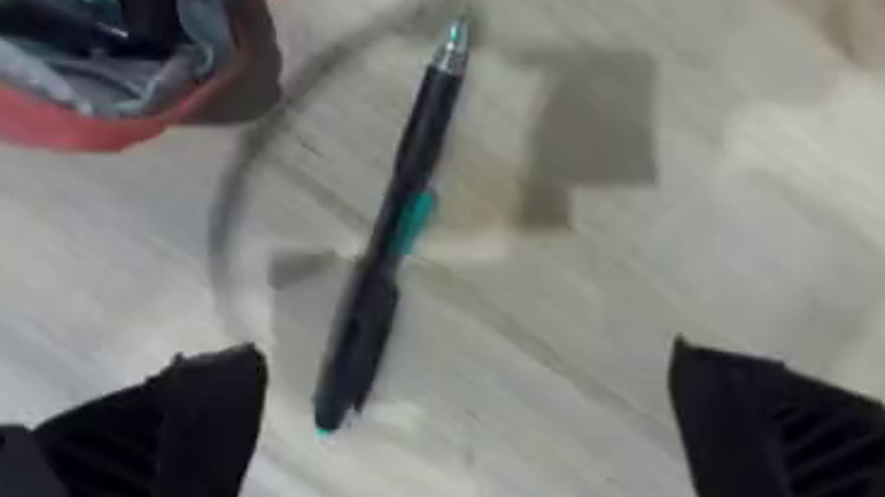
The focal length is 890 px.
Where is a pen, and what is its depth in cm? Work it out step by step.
Pixel: (362, 326)
Edges: (326, 433), (466, 20)
Apparent span = sqrt((466 - 326)^2 + (433 - 20)^2) = 436 px
Physical span: about 14.4 cm
Distance from the camera = focal length * physical span / apparent span = 890 * 14.4 / 436 = 29.4 cm
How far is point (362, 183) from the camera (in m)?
0.288
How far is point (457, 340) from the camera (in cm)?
30.4
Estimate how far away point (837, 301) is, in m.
0.298
